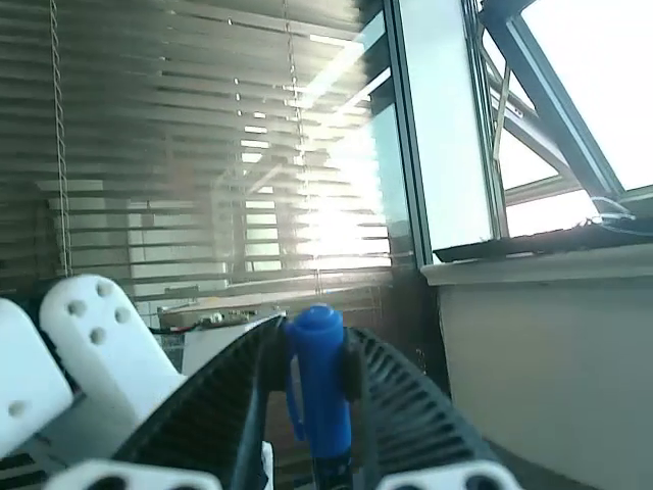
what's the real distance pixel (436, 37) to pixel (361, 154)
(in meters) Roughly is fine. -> 0.27 meters
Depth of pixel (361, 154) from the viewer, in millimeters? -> 736 millimeters.
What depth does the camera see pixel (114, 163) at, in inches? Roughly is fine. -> It's about 23 inches away.
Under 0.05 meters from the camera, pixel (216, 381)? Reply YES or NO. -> NO
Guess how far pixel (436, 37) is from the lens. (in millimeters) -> Pixel (436, 37) sits about 815 millimeters away.
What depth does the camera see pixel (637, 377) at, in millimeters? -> Approximately 445 millimeters.
